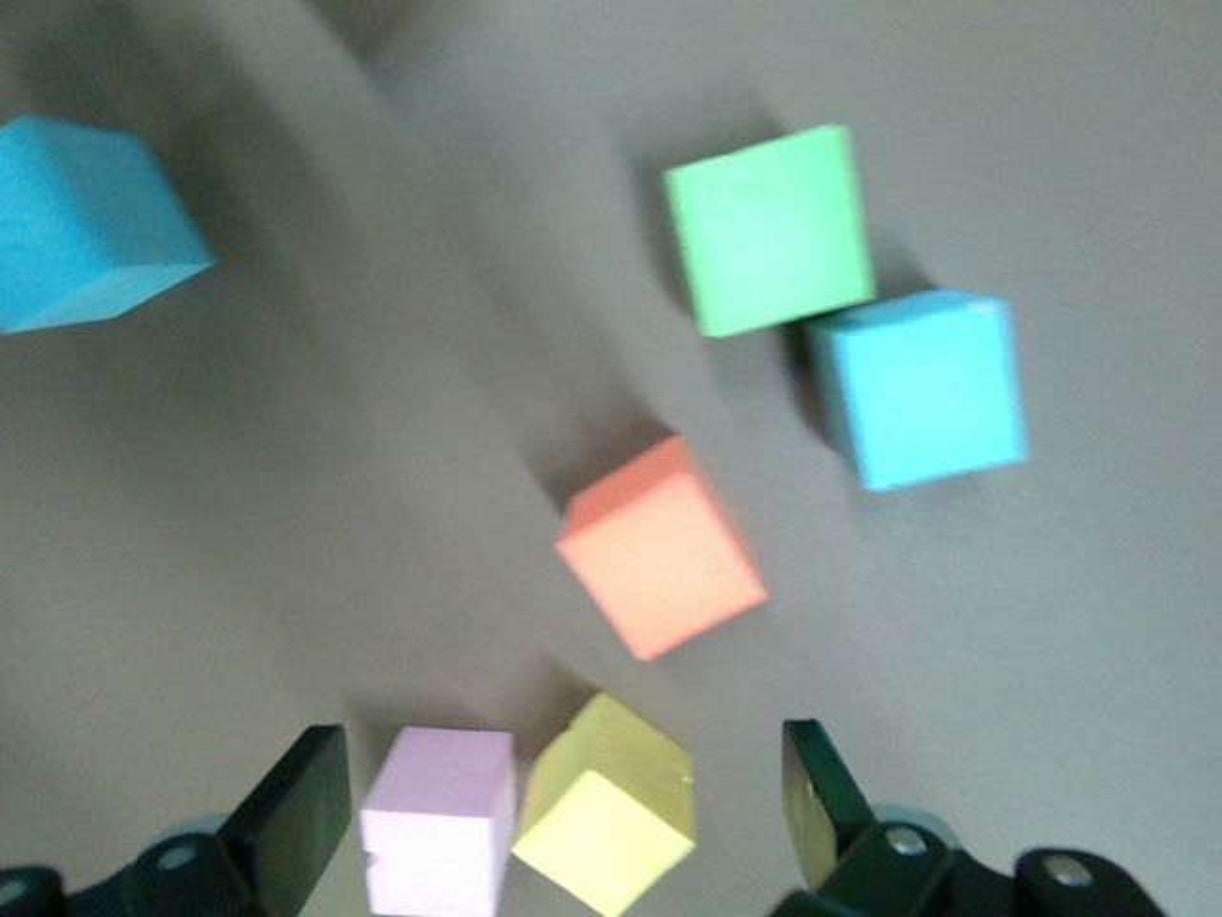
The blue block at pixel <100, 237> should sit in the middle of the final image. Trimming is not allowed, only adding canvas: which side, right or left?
left
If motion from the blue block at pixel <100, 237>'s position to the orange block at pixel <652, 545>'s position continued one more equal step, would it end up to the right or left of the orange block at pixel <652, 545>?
right
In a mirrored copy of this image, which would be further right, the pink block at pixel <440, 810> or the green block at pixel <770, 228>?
the pink block
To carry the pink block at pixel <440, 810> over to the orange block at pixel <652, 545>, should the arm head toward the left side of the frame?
no
